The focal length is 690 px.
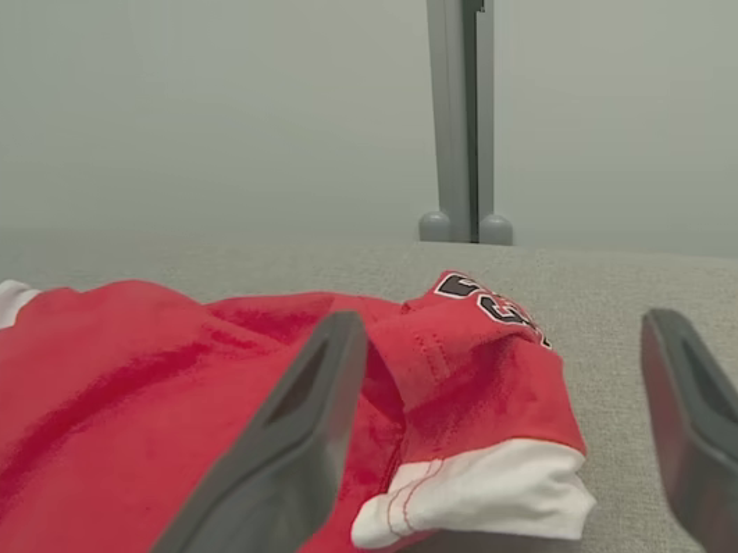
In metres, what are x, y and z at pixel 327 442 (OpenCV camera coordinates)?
(-0.005, 0.020, 0.085)

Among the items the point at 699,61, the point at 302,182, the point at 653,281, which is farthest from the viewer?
the point at 302,182

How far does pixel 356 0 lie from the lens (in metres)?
0.721

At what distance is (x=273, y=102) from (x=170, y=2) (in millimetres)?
145

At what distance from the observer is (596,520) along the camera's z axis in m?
0.251

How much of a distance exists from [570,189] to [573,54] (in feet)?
0.500

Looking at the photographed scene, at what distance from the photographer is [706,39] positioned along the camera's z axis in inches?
24.92

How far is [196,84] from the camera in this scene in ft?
2.688

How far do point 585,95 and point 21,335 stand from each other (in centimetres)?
57.5

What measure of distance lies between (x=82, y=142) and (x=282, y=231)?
26.2 centimetres

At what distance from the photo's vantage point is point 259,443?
8.2 centimetres

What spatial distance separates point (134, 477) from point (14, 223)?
2.777ft

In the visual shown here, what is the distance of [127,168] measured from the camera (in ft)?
2.966

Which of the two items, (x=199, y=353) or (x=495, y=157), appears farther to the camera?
(x=495, y=157)

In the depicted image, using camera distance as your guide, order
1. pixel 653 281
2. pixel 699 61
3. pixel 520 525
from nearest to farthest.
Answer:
1. pixel 520 525
2. pixel 653 281
3. pixel 699 61

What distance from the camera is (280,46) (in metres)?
0.769

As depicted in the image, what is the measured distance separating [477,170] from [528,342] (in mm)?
600

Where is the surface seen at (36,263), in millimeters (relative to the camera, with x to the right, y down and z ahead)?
(-221, -9, 506)

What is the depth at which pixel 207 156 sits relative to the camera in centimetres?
86.4

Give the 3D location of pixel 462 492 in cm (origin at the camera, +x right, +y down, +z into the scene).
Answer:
(2.7, 6.4, 20.0)

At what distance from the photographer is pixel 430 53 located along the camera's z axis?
2.386 feet

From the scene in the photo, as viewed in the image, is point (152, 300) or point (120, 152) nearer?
point (152, 300)
